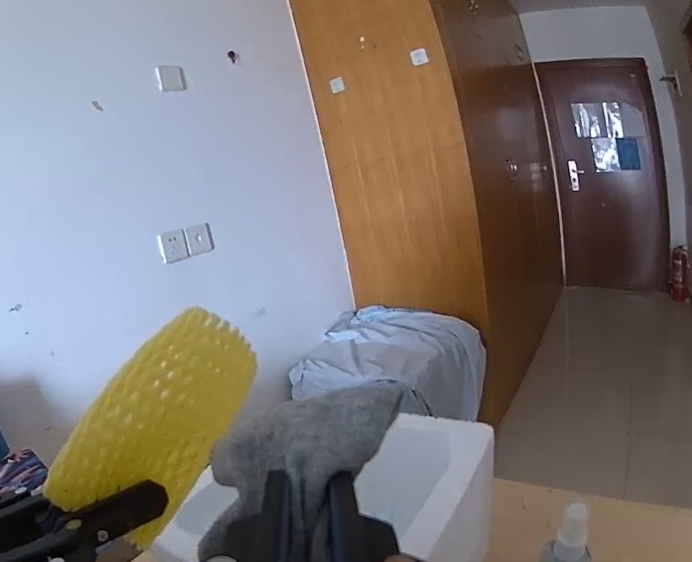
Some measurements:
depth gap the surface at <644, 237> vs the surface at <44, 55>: 89.1 inches
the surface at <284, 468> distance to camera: 4.4 inches
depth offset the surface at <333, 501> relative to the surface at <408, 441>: -7.5 inches
